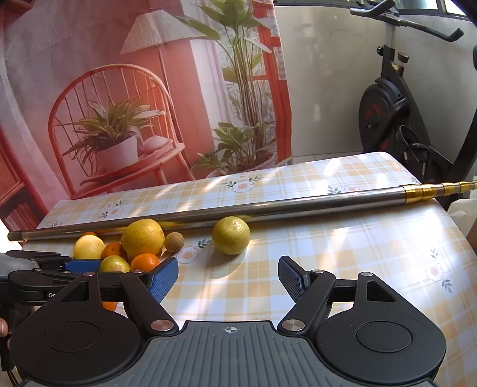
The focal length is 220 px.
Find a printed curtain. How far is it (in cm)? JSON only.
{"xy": [134, 89], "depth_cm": 55.4}
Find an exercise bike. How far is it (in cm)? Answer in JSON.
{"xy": [402, 104], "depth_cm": 63.0}
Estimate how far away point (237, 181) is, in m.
0.413
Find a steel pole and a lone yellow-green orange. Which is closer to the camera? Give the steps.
Steel pole: pixel (238, 208), depth ≈ 30.3 cm
Lone yellow-green orange: pixel (231, 235), depth ≈ 25.7 cm
Compare the depths: 25.7 < 30.3
Answer: lone yellow-green orange
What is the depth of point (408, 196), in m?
0.252
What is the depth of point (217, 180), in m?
0.431
